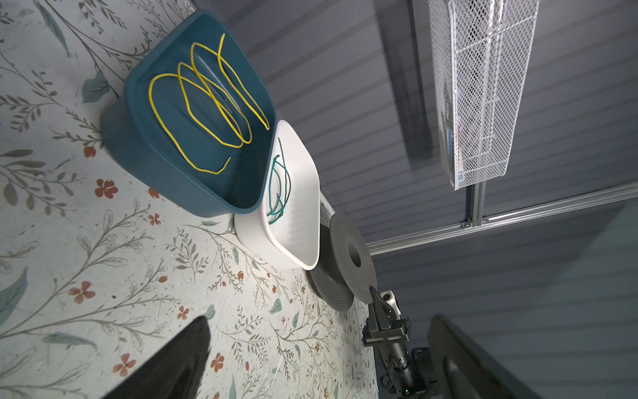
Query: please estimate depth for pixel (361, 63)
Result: Roughly 47.0 centimeters.
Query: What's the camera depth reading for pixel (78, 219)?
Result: 17.4 centimeters.
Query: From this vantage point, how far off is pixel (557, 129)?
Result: That's 57.3 centimeters.
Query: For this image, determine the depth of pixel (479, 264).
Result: It's about 79.9 centimeters away.
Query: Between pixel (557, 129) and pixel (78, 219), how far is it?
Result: Around 91.0 centimeters.
